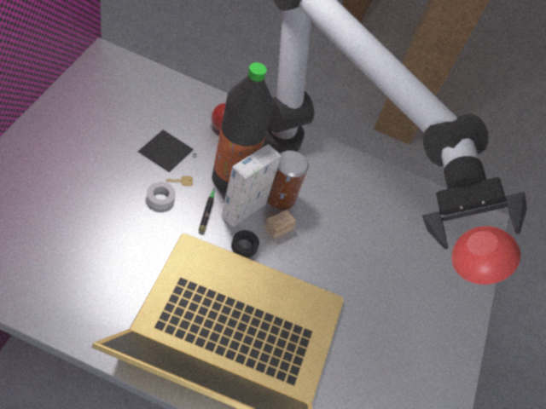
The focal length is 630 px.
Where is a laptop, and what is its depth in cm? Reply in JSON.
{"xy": [230, 329], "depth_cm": 111.8}
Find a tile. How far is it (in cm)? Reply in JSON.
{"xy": [165, 150], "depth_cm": 134.2}
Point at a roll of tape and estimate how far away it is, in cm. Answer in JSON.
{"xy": [164, 189], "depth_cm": 127.1}
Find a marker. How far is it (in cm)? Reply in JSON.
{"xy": [206, 212], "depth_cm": 125.6}
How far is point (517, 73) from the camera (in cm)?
299.9
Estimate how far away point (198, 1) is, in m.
2.846
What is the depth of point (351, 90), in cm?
269.2
